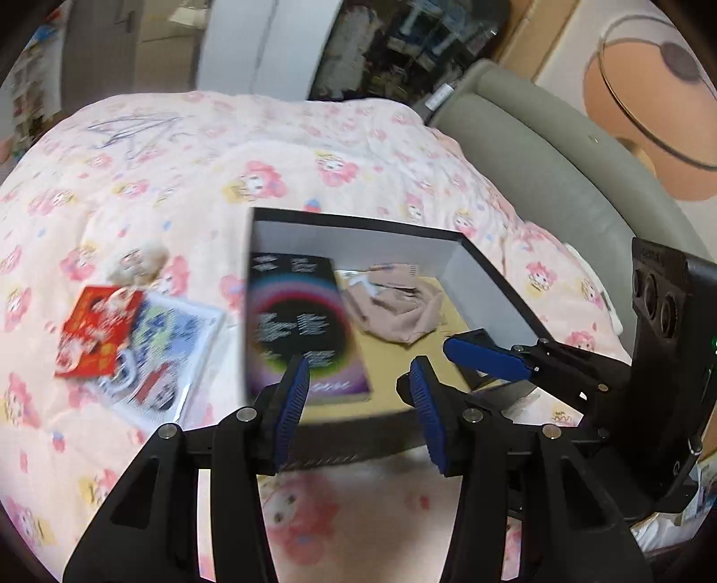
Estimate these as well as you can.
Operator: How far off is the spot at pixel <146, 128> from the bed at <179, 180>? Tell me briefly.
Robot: Roughly 35.8 centimetres in a straight line.
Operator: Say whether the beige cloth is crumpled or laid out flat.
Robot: The beige cloth is crumpled.
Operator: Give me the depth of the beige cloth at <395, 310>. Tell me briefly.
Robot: Estimated at 34.1 centimetres.
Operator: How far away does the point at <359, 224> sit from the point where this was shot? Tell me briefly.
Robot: Looks like 32.8 centimetres.
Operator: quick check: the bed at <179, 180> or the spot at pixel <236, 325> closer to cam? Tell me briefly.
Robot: The spot at pixel <236, 325> is nearer the lens.
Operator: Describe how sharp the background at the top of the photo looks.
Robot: The background looks soft and somewhat blurry.
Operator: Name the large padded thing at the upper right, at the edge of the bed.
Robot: A grey-green padded headboard
